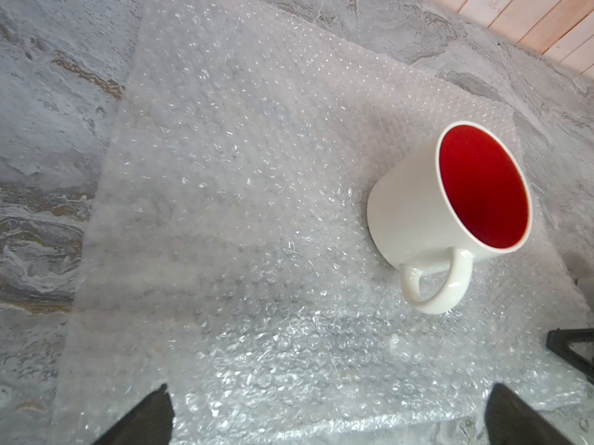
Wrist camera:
Q1. Quick one: is the white mug under 2 inches wide?
A1. no

Q2. Determine the length of the white mug.
A2. 4.6 inches

Q3. what's the real distance the white mug at [423, 220] to the bubble wrap at [238, 298]
A3. 4.9 inches

